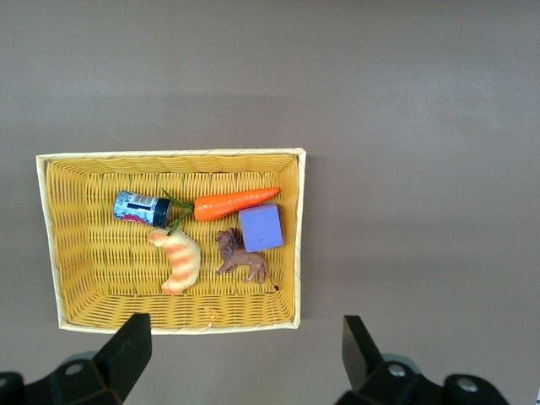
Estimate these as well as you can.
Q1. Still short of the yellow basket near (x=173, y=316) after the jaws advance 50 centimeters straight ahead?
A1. no

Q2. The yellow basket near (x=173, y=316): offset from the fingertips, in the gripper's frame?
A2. left 15.0 centimeters, down 17.2 centimeters and forward 36.3 centimeters

